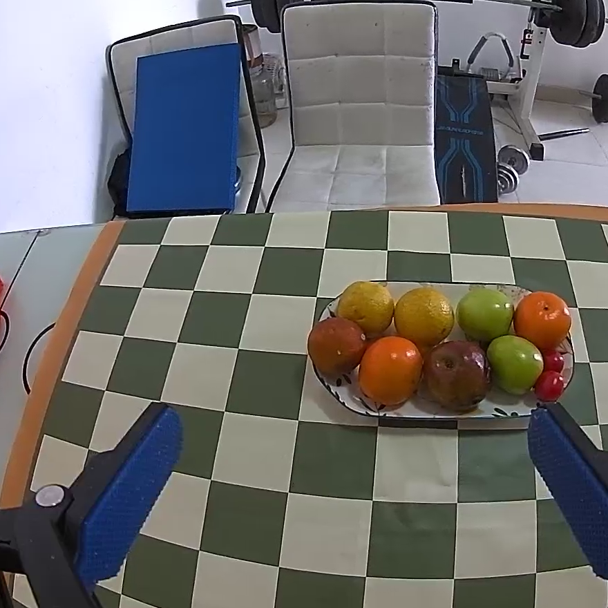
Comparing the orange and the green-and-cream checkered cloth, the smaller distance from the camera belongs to the orange.
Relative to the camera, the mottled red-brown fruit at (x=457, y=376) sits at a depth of 358 millimetres.
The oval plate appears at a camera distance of 381 millimetres.
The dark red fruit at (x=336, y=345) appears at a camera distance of 380 millimetres.
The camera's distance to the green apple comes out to 409 millimetres.
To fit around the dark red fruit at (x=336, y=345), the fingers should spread 52 millimetres.
